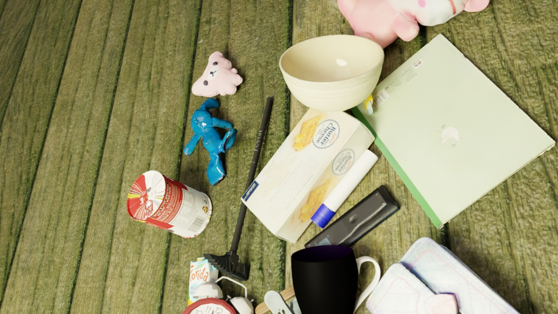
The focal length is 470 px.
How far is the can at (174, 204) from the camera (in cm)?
81.3
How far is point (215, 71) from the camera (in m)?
0.898
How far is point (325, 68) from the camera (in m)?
0.659
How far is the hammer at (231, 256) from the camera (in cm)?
78.4
